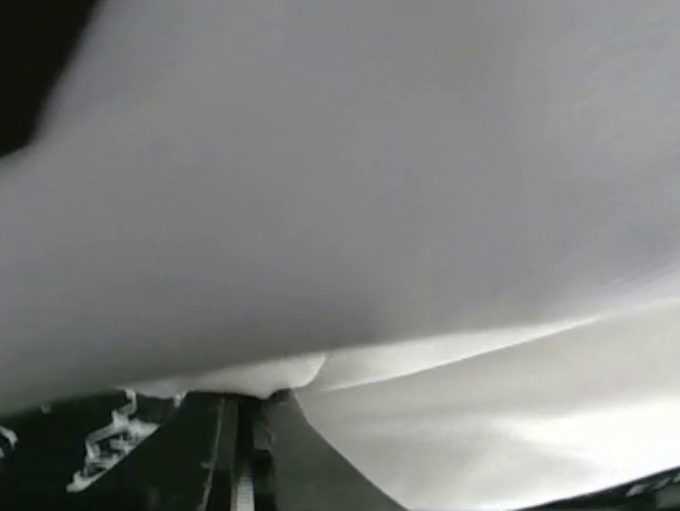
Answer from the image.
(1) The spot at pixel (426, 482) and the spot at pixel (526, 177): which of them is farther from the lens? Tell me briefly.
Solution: the spot at pixel (426, 482)
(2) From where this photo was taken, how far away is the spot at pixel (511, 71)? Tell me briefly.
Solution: That's 9.8 centimeters.
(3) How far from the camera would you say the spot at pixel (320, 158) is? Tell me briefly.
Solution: Roughly 10.0 centimeters.
